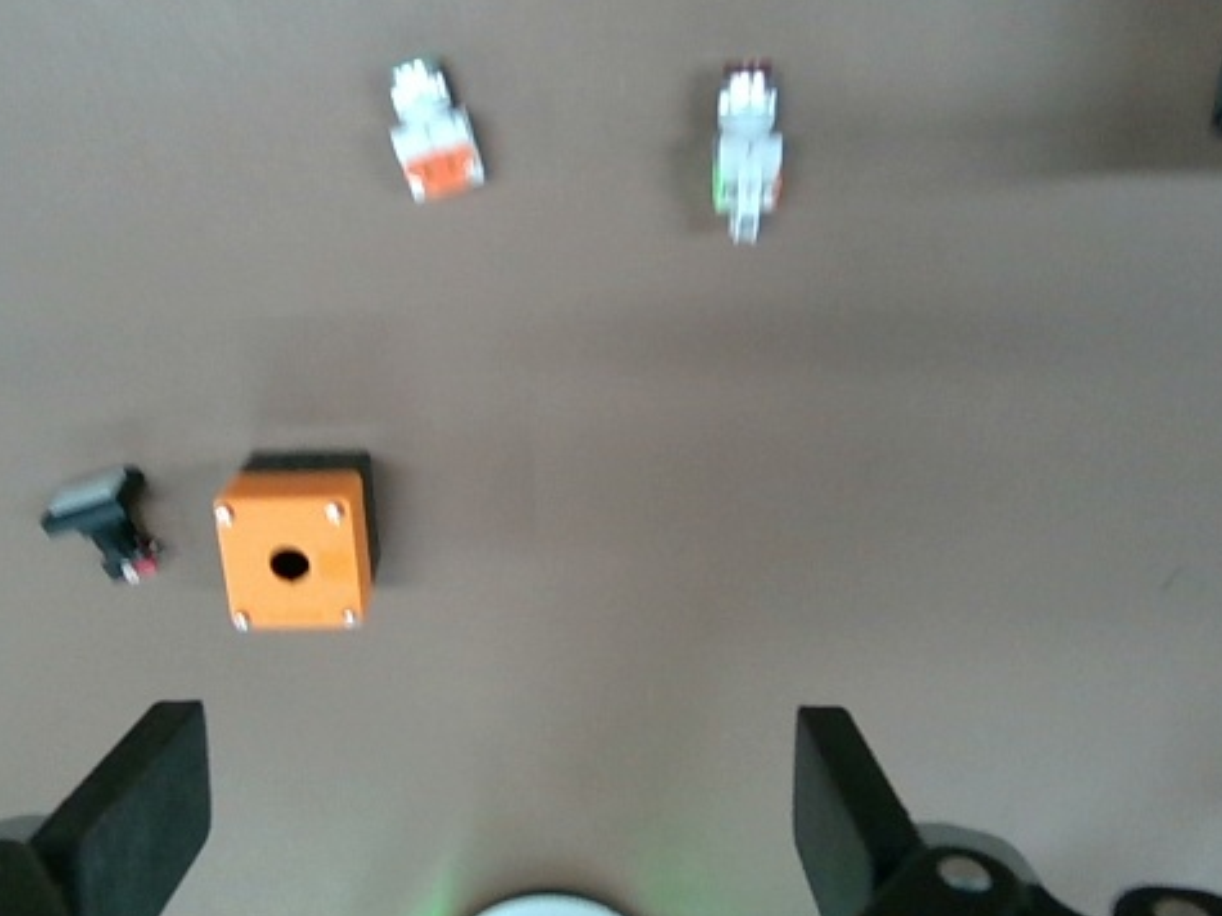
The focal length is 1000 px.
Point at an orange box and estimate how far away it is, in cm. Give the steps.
Position in the image: (294, 515)
Edge pixels: (293, 452), (299, 627)
Size in pixels = sqrt((299 - 293)^2 + (627 - 452)^2) = 175 px
True size: about 10.0 cm
Depth = focal length * true size / size in pixels = 1000 * 10.0 / 175 = 57.1 cm
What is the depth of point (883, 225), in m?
0.53
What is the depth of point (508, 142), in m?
0.52
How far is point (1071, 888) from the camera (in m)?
0.70
